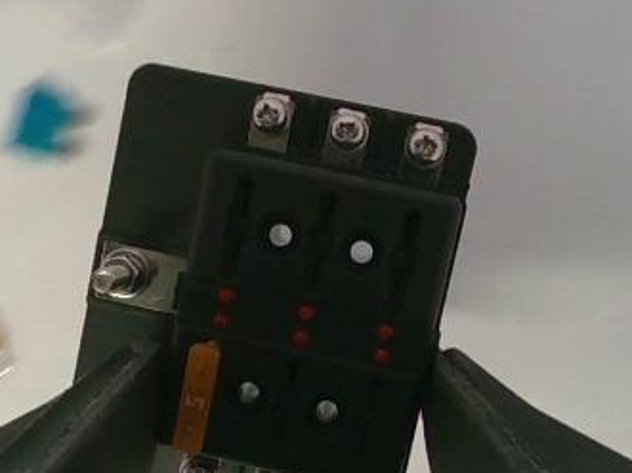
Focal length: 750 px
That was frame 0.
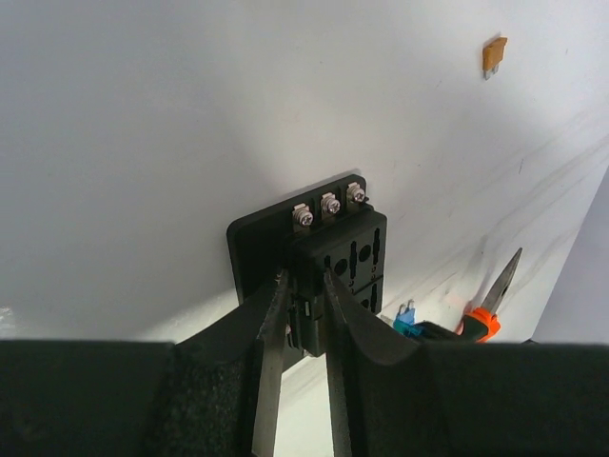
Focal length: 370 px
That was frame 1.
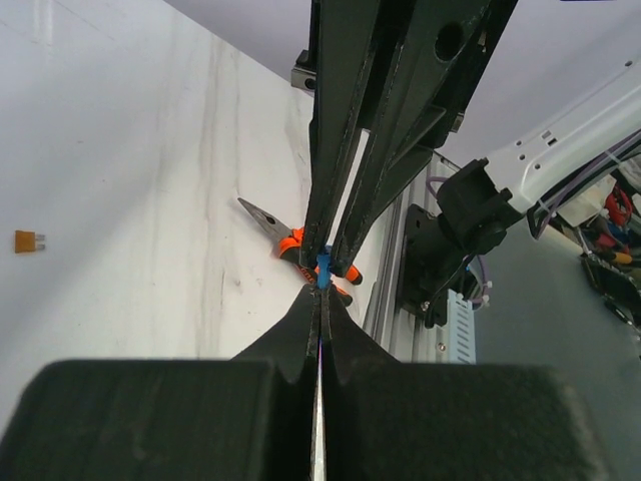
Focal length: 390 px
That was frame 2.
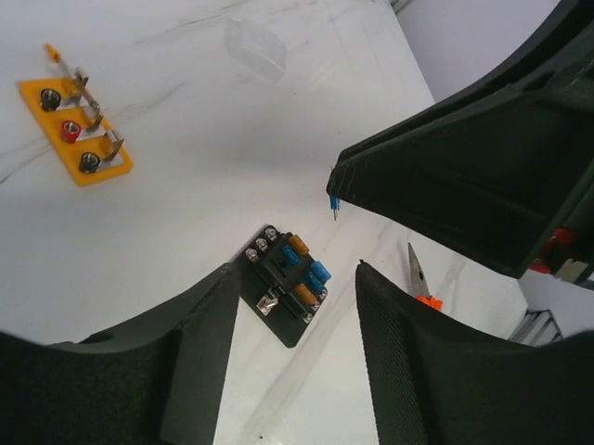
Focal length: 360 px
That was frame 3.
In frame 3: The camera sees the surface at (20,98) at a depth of 23.7 centimetres.
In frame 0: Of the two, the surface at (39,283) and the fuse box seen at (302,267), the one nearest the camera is the fuse box seen at (302,267).
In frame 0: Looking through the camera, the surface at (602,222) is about 20.2 centimetres away.
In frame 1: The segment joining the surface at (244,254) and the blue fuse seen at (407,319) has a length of 16.1 centimetres.
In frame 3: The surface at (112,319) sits 22.4 centimetres from the camera.
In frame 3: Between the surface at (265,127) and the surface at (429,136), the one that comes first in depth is the surface at (429,136).
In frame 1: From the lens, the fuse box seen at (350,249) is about 15.6 centimetres away.
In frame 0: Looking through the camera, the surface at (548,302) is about 20.4 centimetres away.
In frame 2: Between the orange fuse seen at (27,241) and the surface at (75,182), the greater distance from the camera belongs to the surface at (75,182).
